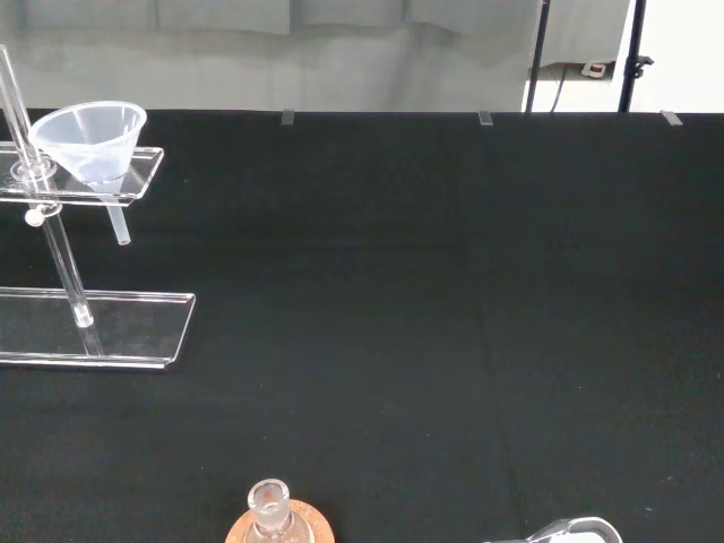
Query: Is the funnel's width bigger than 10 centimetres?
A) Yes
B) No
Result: B
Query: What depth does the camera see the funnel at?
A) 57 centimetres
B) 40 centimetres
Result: A
